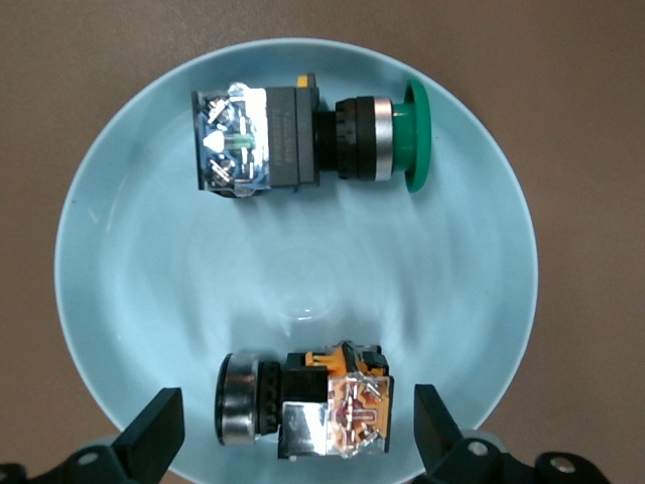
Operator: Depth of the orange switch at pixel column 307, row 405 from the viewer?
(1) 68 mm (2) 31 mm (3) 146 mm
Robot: 3
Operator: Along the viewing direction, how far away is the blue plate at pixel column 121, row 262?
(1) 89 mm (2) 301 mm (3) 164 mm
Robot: 3
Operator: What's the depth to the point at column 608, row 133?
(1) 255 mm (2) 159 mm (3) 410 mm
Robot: 2
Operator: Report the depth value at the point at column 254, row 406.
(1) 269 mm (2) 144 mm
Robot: 2
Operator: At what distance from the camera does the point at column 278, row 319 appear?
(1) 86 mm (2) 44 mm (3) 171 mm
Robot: 3
